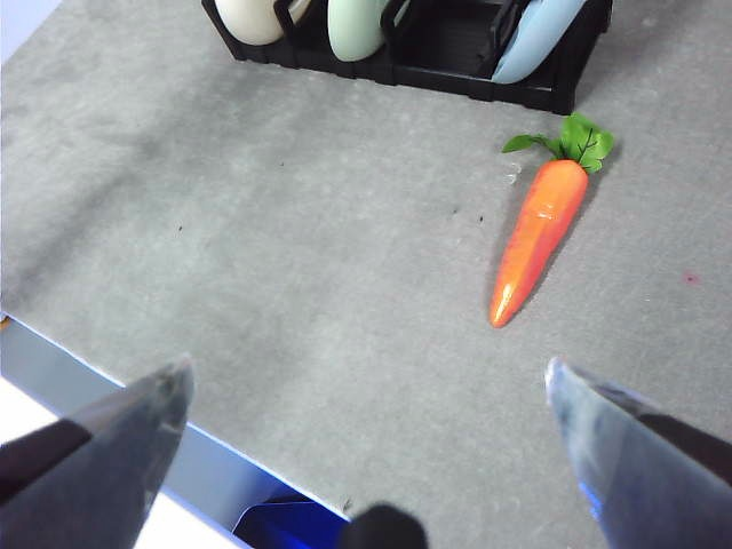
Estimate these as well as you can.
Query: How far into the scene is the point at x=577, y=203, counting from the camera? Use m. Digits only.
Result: 0.395
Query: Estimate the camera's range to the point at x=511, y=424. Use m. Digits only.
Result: 0.359
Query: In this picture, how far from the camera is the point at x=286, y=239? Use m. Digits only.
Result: 0.481
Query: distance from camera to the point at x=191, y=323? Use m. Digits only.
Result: 0.468
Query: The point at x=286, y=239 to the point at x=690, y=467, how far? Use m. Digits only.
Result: 0.423
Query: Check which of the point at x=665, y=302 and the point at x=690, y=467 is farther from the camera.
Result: point at x=665, y=302
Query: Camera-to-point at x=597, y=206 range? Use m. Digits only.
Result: 0.414
